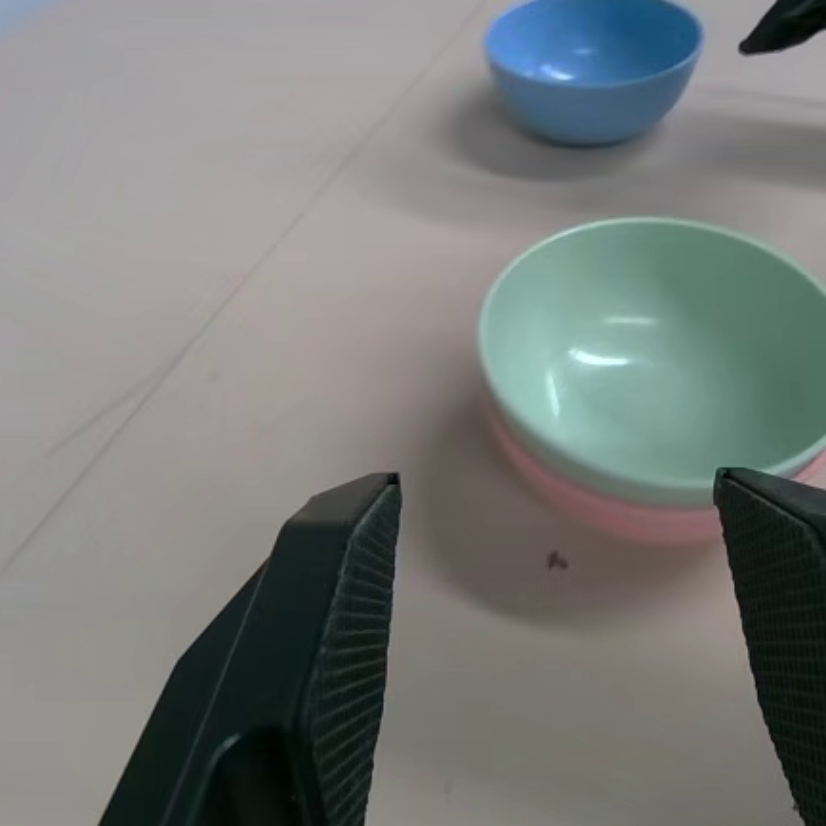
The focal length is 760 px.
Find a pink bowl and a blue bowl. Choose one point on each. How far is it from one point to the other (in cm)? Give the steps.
Pink bowl: pixel (624, 512), depth ≈ 24.7 cm
Blue bowl: pixel (594, 61), depth ≈ 49.8 cm
Difference in the image plane ≈ 27.4 cm
Depth difference = 49.8 - 24.7 = 25.1 cm
Total distance = √(difference in the image plane² + depth difference²) = √(27.4² + 25.1²) = 37.2 cm
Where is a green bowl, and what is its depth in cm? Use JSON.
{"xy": [668, 359], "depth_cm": 33.0}
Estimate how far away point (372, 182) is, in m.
0.448
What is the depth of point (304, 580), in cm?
7.0
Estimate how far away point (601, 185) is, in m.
0.432
